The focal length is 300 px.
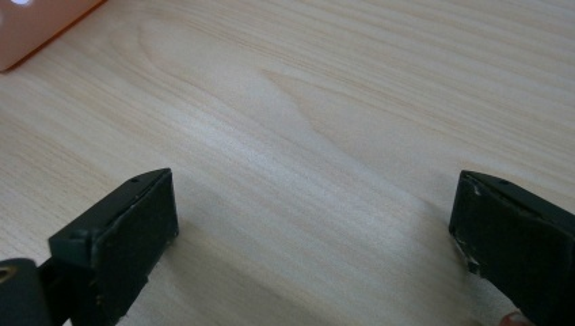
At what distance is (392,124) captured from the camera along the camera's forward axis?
133 millimetres

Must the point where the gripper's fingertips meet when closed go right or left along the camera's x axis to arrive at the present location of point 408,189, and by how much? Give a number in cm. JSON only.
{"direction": "right", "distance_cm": 4.0}

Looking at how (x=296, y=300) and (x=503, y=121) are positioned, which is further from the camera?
(x=503, y=121)

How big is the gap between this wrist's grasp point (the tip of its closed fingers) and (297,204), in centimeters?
1.2

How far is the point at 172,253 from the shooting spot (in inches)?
4.31

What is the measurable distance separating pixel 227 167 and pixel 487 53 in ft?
0.472

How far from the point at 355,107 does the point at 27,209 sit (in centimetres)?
14.5

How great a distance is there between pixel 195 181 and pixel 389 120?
90mm

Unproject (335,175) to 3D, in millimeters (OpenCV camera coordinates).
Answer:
(20, 5, 122)

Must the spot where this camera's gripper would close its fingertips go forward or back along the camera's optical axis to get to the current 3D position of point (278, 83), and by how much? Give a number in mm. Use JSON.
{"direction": "forward", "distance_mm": 32}

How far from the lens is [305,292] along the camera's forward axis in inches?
4.04

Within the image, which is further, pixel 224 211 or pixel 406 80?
pixel 406 80

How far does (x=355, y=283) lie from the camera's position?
104mm

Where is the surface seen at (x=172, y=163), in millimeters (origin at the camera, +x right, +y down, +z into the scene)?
(-49, 0, 127)

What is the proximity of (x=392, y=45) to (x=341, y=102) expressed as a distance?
48mm

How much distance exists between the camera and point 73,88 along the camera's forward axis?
0.146 m

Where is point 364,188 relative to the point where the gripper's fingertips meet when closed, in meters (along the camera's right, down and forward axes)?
(0.022, 0.004, 0.007)

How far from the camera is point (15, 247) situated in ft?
0.366

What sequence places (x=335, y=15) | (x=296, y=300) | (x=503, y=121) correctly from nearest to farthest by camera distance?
(x=296, y=300) → (x=503, y=121) → (x=335, y=15)

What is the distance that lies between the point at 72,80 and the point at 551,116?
0.231 m

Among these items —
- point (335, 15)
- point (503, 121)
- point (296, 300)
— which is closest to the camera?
point (296, 300)

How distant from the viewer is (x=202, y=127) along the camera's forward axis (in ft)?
0.440

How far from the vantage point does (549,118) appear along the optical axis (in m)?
0.133

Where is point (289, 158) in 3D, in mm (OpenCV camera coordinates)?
(1, -2, 126)

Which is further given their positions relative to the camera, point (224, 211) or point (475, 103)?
point (475, 103)

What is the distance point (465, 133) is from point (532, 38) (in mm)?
77

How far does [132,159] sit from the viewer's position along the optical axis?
0.419 feet
